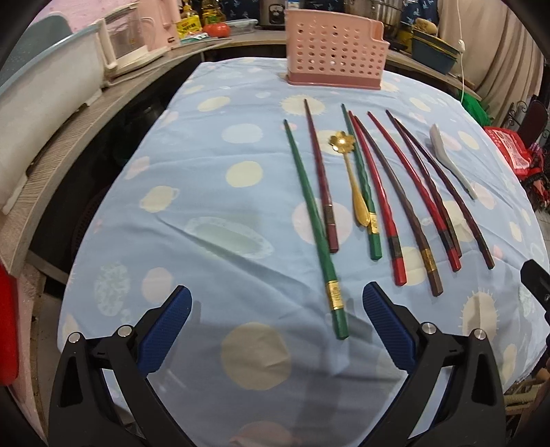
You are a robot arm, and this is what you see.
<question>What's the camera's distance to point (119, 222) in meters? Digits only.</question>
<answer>0.175</answer>
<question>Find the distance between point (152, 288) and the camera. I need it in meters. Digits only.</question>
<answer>0.139</answer>
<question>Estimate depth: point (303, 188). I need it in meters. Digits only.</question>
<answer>0.183</answer>
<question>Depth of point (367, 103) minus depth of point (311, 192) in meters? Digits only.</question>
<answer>0.096</answer>
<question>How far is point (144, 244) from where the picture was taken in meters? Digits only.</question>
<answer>0.160</answer>
